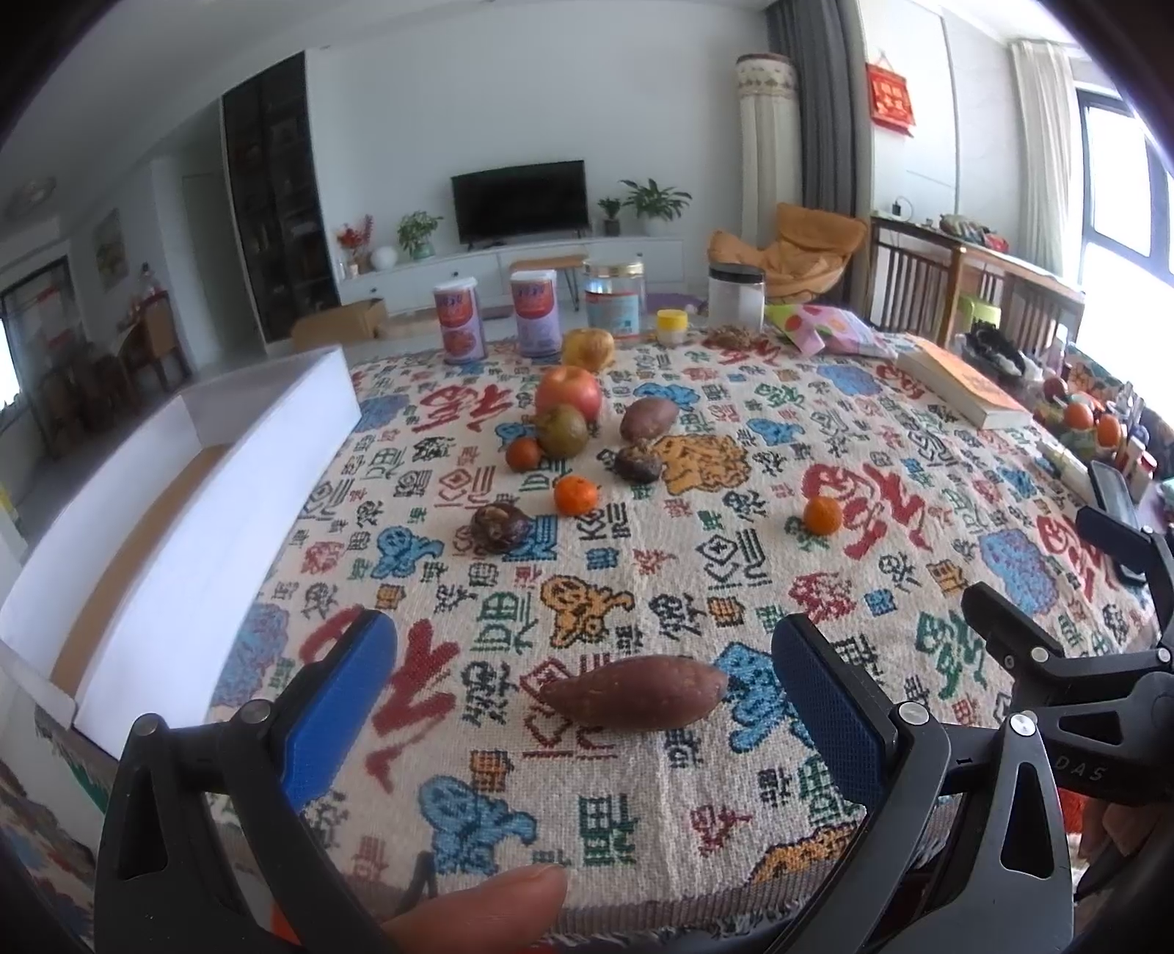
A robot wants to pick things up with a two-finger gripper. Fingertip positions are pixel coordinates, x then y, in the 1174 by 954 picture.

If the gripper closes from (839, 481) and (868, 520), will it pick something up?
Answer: No

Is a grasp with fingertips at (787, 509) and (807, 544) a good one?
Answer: No

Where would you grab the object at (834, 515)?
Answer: [[781, 521], [857, 522]]

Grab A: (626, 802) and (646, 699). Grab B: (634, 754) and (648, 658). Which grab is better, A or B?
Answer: B

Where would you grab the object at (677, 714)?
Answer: [[590, 658], [682, 762]]

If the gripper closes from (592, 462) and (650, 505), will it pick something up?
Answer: No

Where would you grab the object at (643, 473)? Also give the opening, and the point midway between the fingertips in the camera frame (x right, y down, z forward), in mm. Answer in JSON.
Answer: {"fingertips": [[589, 477], [685, 464]], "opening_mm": 85, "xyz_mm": [49, -13, 386]}

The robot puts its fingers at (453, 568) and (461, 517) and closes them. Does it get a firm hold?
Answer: No

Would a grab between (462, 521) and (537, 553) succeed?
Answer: Yes

